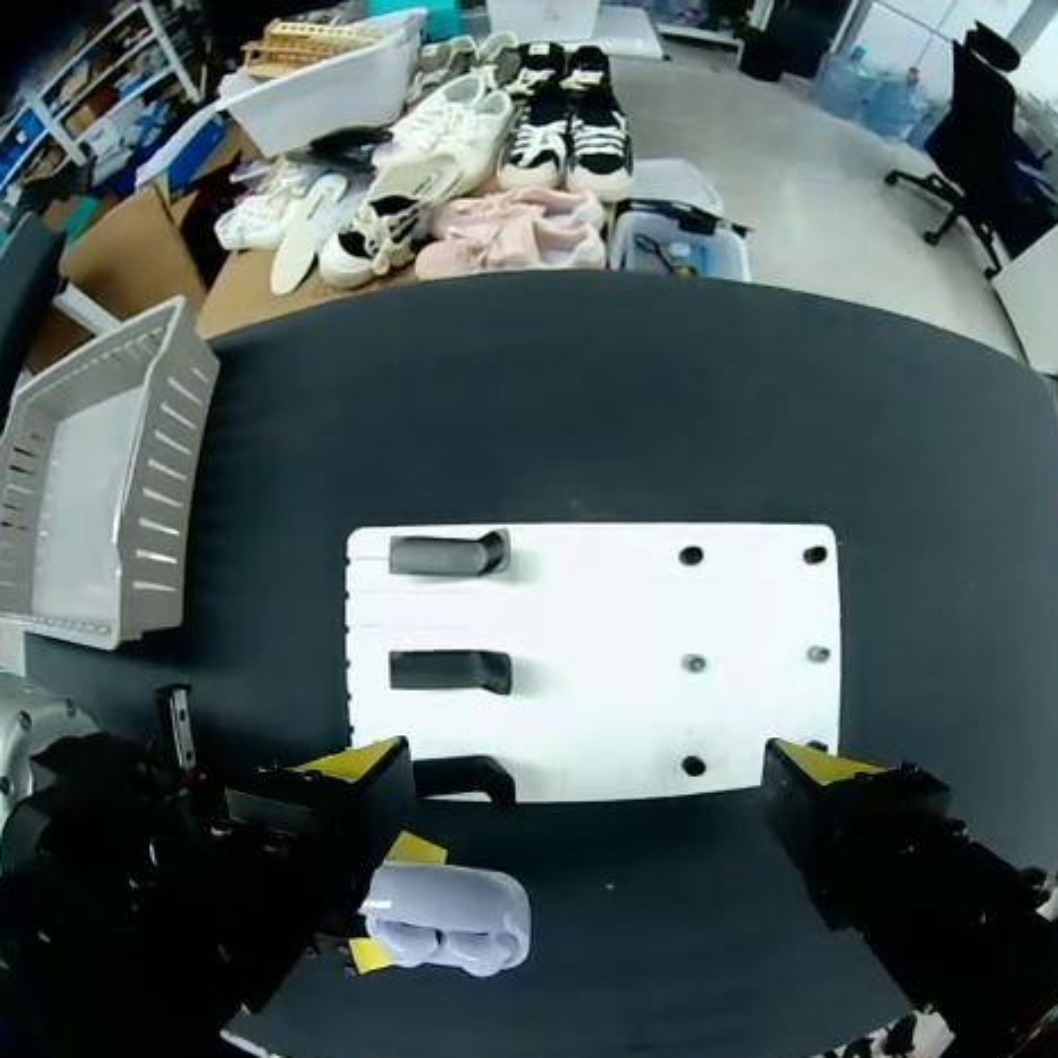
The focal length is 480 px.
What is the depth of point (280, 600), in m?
0.263
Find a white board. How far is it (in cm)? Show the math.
Pixel: (602, 618)
Endpoints: (594, 525), (594, 800)
Apparent size = 800 - 525 = 275 px
Actual size: about 15.8 cm
Distance = focal length * actual size / apparent size = 480 * 15.8 / 275 = 27.6 cm
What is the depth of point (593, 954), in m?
0.248
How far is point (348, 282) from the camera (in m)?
0.521
